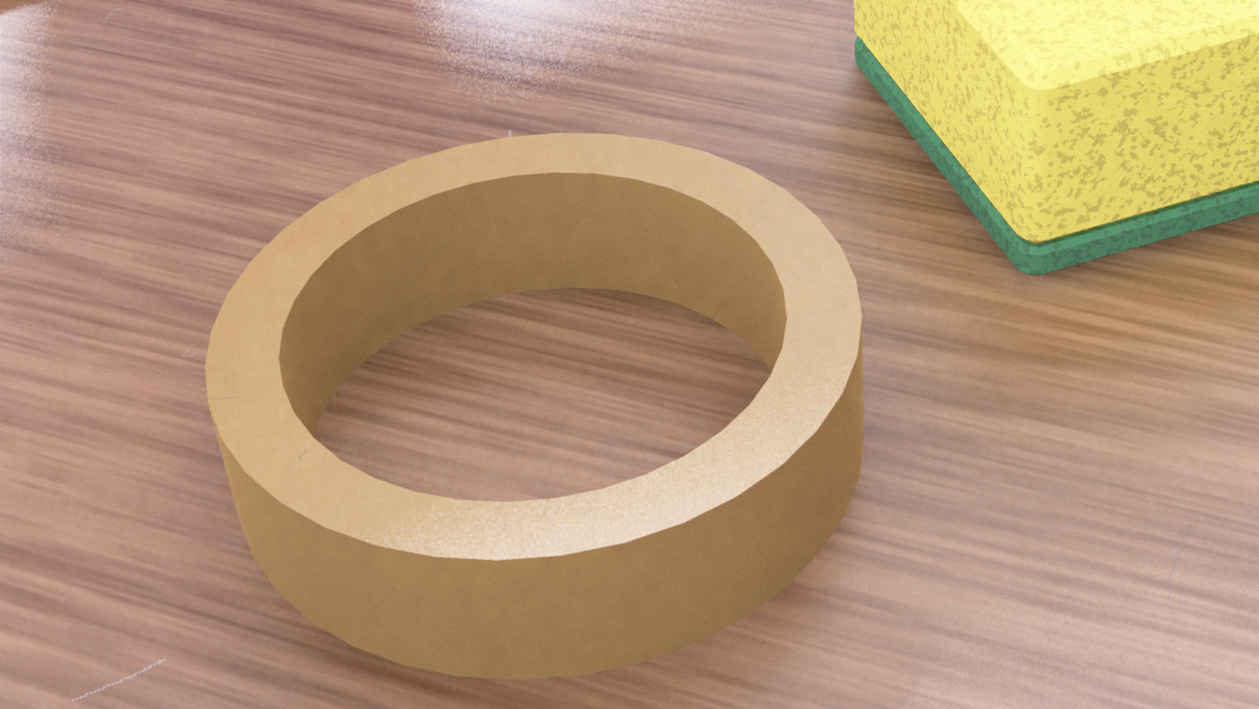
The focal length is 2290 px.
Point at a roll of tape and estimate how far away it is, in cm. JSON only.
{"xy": [571, 551], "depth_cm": 30.6}
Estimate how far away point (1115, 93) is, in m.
0.359
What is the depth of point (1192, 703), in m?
0.308
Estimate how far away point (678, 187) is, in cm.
36.5
